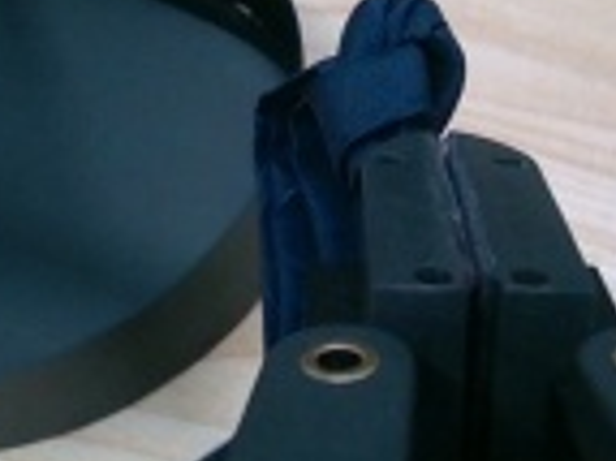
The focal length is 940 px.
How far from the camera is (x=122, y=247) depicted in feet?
0.73

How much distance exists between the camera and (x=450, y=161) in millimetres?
115

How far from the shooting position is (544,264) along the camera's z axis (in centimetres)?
8.5

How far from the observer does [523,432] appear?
0.272 ft

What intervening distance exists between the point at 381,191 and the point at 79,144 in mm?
159

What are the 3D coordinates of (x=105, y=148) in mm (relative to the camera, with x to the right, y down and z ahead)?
(-51, -21, 242)

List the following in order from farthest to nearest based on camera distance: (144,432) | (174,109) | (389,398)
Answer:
(174,109), (144,432), (389,398)

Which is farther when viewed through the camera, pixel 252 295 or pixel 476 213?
pixel 252 295

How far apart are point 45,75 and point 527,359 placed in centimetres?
20.8

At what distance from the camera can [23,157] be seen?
0.24 metres

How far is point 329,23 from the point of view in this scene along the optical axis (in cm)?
26.4

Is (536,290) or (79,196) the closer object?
(536,290)

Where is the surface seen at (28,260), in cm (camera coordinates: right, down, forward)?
(-6.5, 0.7, 22.5)

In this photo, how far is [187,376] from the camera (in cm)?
20.5

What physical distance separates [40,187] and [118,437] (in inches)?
2.79

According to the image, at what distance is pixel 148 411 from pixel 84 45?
0.11 metres

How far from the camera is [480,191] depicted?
10.0 cm

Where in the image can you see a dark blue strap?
(368, 88)
